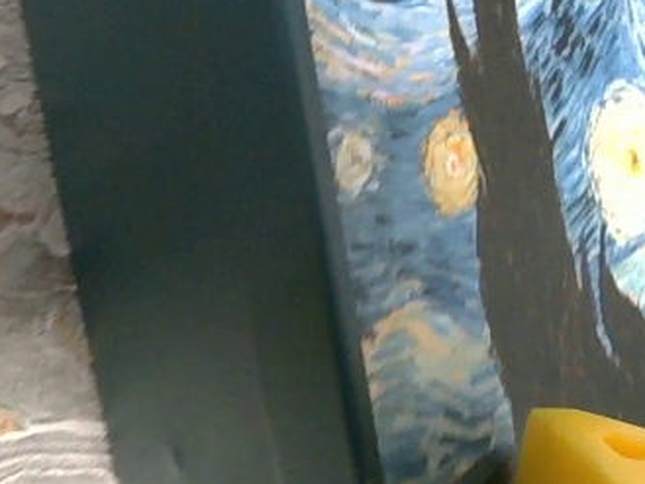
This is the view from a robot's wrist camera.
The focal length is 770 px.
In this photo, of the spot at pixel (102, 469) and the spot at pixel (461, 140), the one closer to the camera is the spot at pixel (461, 140).
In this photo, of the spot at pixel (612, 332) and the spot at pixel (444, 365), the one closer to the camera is the spot at pixel (444, 365).
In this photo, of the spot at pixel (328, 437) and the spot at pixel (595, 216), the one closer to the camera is the spot at pixel (328, 437).
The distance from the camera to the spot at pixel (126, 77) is 10 centimeters.
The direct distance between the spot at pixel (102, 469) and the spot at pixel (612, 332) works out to 9 centimeters.
